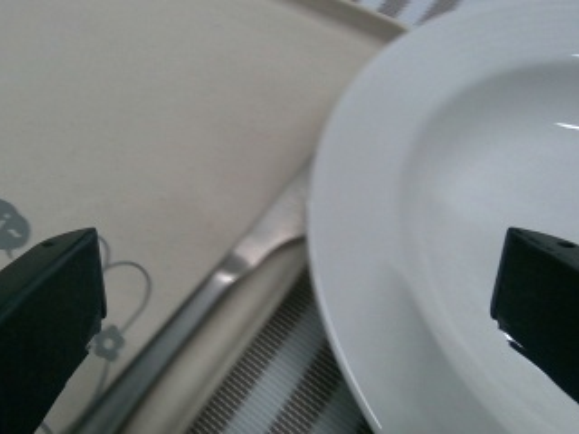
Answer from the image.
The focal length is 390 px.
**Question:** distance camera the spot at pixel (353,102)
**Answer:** 5.6 inches.

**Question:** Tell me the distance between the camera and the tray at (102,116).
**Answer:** 7.0 inches.

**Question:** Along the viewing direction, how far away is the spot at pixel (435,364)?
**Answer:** 4.4 inches.

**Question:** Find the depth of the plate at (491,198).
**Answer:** 6.2 inches.

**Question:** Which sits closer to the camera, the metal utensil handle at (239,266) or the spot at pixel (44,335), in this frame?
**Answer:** The spot at pixel (44,335).

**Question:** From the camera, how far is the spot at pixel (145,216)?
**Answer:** 6.1 inches.

